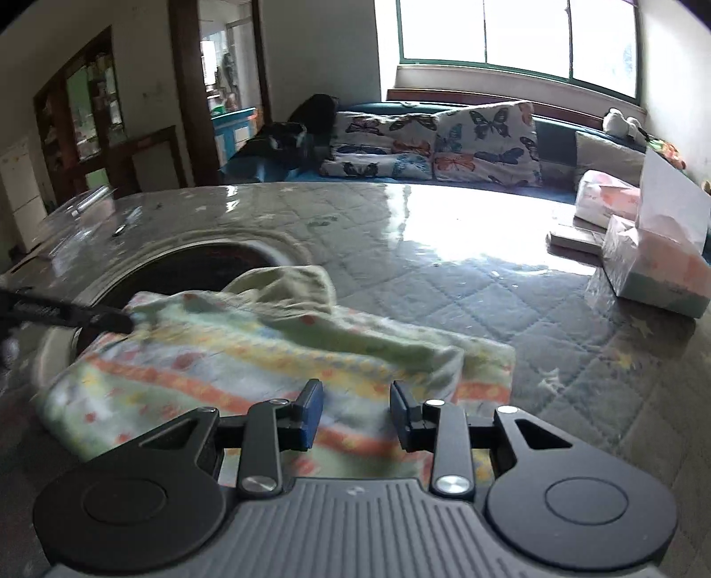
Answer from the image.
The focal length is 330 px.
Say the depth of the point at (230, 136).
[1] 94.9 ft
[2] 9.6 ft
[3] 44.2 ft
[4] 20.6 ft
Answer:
[2] 9.6 ft
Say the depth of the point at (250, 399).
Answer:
0.6 ft
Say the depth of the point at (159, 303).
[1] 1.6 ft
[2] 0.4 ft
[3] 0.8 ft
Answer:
[3] 0.8 ft
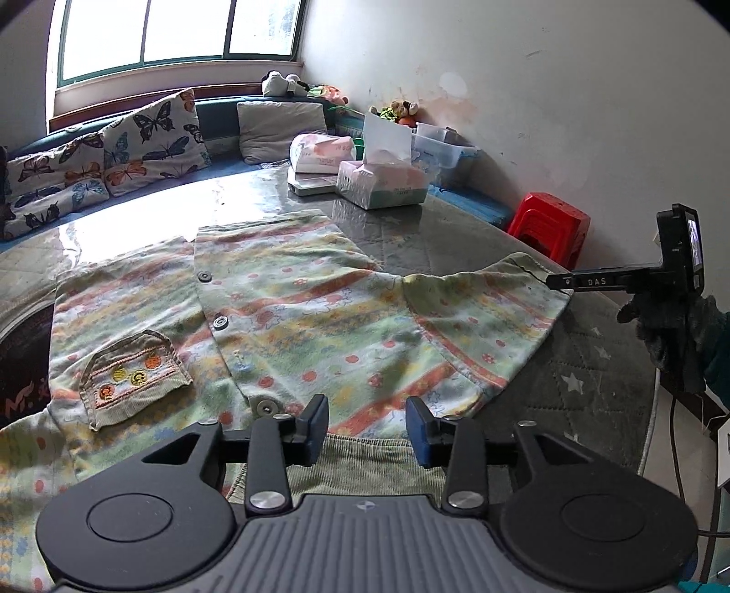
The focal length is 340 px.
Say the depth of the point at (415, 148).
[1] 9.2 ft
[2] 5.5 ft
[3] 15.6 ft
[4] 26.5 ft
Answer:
[2] 5.5 ft
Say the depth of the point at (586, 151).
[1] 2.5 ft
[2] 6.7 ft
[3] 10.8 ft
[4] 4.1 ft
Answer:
[4] 4.1 ft
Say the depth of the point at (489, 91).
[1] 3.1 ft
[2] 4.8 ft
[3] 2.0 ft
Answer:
[2] 4.8 ft
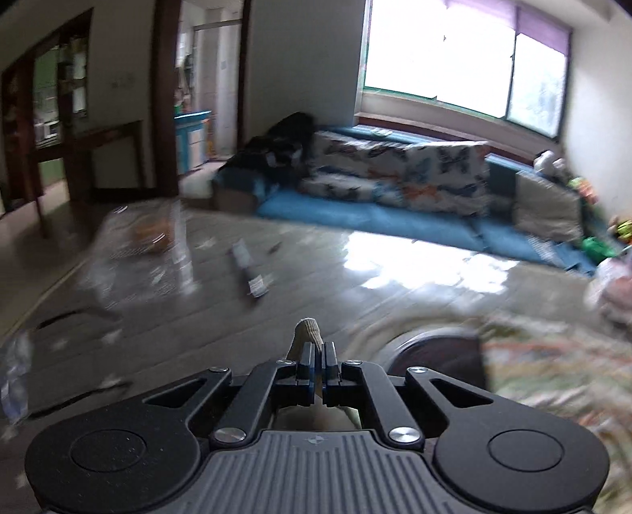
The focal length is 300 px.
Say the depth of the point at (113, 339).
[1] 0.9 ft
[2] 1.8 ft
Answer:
[1] 0.9 ft
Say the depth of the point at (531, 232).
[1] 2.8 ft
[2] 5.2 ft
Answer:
[2] 5.2 ft
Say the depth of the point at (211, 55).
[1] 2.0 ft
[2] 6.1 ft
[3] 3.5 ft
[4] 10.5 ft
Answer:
[4] 10.5 ft
